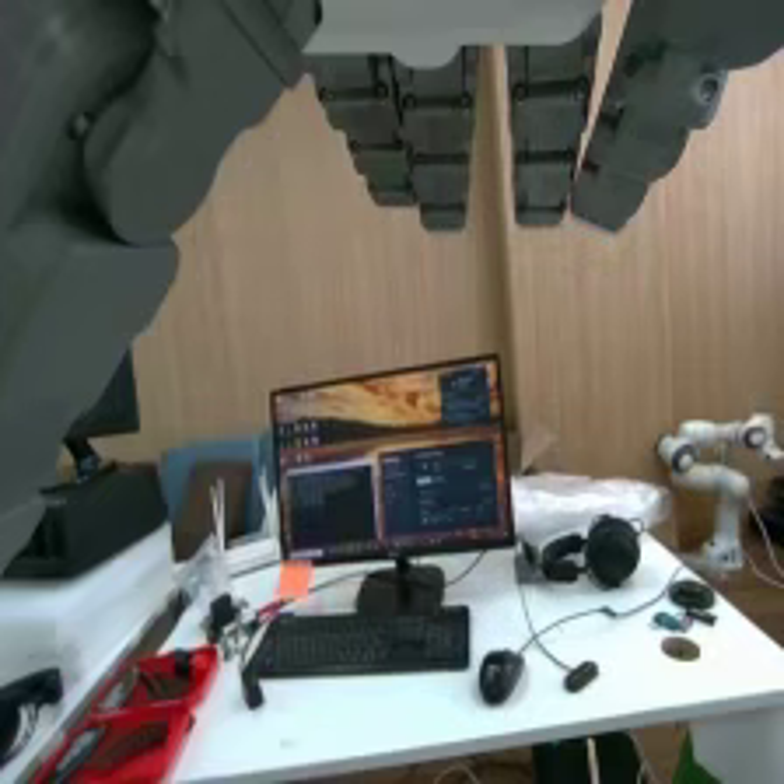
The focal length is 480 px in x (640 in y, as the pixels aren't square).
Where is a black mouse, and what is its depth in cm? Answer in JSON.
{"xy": [498, 673], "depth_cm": 77.3}
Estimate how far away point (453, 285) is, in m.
2.668
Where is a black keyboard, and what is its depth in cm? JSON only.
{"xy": [292, 645], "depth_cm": 95.5}
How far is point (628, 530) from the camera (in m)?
0.992
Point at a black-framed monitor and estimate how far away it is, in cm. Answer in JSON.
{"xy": [407, 463], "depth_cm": 105.8}
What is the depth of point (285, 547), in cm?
109.6
